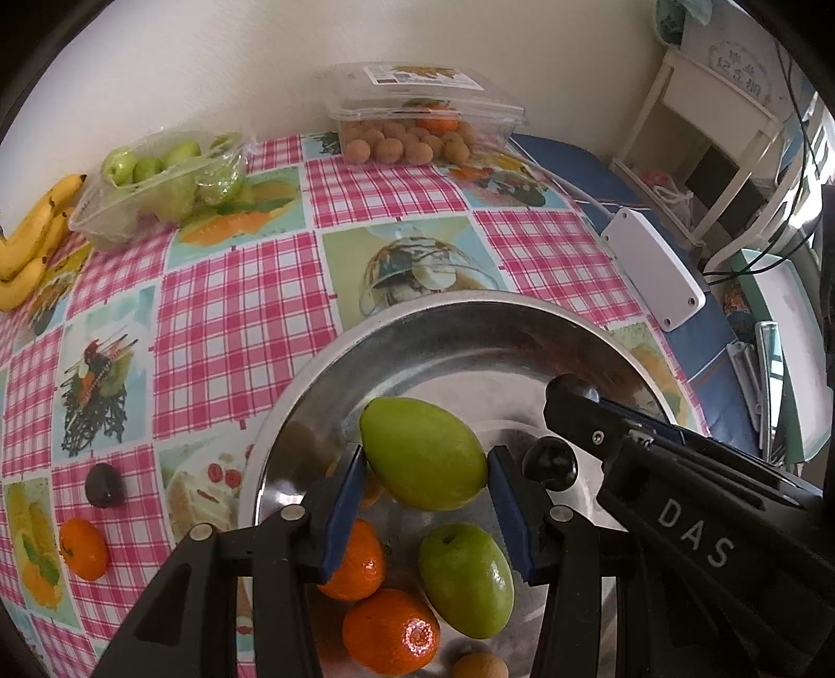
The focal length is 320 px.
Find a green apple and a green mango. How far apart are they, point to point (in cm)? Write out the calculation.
Green apple: pixel (465, 572), depth ≈ 10.1 cm
Green mango: pixel (424, 452), depth ≈ 10.2 cm
Difference in the image plane ≈ 5.1 cm
Depth difference = 10.2 - 10.1 = 0.1 cm
Distance = √(difference in the image plane² + depth difference²) = √(5.1² + 0.1²) = 5.1 cm
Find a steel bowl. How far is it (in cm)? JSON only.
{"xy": [469, 323], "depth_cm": 16.1}
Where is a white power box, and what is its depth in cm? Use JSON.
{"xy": [652, 268], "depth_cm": 21.7}
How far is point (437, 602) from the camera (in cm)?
10.1
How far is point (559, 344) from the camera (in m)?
0.168
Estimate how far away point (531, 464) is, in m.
0.141
